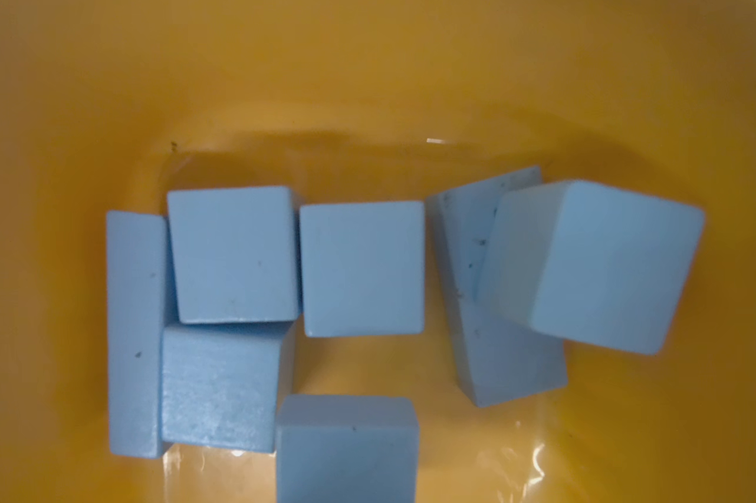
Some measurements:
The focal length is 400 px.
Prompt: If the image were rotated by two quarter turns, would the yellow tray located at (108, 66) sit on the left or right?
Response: right

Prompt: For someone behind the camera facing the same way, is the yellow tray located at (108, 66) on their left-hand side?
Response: yes

